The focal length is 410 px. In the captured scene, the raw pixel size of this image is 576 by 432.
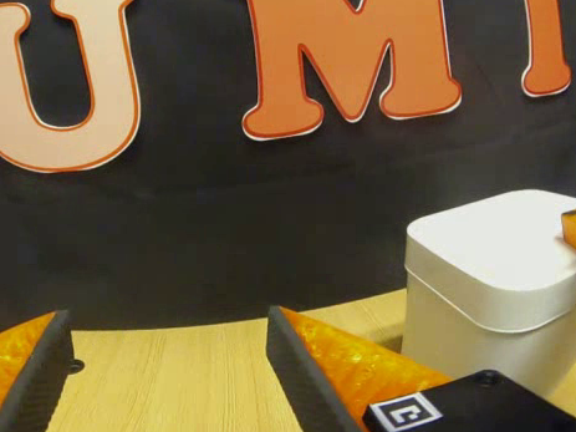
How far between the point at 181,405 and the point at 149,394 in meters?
0.052

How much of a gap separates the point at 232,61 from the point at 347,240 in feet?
1.138

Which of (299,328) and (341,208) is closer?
(299,328)

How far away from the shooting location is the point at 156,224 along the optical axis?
548 mm

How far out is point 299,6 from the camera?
462mm

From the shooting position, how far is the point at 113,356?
560mm

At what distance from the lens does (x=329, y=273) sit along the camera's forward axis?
0.641 meters

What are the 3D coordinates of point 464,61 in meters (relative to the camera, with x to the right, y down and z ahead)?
(0.290, -0.239, 0.530)

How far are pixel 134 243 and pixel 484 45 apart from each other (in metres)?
0.633

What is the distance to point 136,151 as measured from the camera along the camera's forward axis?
497mm

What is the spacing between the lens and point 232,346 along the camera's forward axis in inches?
23.69

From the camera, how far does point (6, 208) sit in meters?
0.496

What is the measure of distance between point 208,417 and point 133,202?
0.354 metres

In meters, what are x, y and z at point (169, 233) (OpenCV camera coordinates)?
(-0.168, 0.031, 0.557)

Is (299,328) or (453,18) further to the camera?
(453,18)

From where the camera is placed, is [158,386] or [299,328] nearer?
[299,328]

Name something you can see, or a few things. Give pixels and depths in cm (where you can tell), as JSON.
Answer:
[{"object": "bin", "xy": [505, 285]}, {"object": "bare table", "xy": [181, 421], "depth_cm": 43.6}]

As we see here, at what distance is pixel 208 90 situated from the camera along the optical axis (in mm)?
483
